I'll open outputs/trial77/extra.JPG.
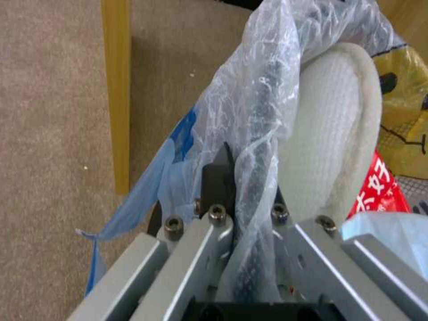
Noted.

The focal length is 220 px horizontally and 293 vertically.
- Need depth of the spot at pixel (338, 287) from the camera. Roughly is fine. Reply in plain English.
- From where the picture was taken, the spot at pixel (338, 287) is about 0.07 metres away.
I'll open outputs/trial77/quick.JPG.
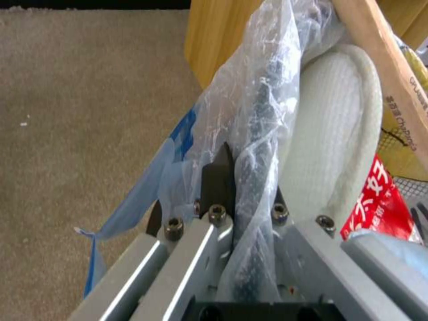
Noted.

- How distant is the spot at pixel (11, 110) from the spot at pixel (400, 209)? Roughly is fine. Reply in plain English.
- The Euclidean distance from the spot at pixel (400, 209) to the spot at pixel (11, 110) measures 0.70 metres.
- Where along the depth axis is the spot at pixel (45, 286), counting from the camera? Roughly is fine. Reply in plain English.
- Seen from the camera, the spot at pixel (45, 286) lies at a depth of 0.36 metres.
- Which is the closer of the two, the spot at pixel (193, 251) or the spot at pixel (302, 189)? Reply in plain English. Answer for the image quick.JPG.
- Of the spot at pixel (193, 251) and the spot at pixel (302, 189), the lower depth value goes to the spot at pixel (193, 251).
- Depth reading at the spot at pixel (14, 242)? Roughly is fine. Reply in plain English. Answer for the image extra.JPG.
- The depth at the spot at pixel (14, 242) is 0.37 metres.
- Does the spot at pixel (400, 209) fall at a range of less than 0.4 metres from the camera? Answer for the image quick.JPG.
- yep
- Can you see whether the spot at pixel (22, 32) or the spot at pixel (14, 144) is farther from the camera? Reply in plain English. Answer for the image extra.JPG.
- Between the spot at pixel (22, 32) and the spot at pixel (14, 144), the greater distance from the camera belongs to the spot at pixel (22, 32).
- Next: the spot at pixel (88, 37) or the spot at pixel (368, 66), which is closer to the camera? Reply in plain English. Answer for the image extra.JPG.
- The nearer to the camera, of the spot at pixel (88, 37) and the spot at pixel (368, 66), is the spot at pixel (368, 66).
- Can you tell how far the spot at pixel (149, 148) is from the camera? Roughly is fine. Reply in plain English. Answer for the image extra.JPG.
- The estimated depth of the spot at pixel (149, 148) from the camera is 0.50 metres.
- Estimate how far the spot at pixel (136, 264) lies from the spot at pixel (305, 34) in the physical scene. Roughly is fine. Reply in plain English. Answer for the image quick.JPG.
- The estimated distance from the spot at pixel (136, 264) to the spot at pixel (305, 34) is 0.14 metres.
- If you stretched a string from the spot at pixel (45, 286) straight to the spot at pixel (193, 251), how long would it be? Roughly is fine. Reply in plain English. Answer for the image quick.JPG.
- The 3D distance between the spot at pixel (45, 286) and the spot at pixel (193, 251) comes to 0.42 metres.
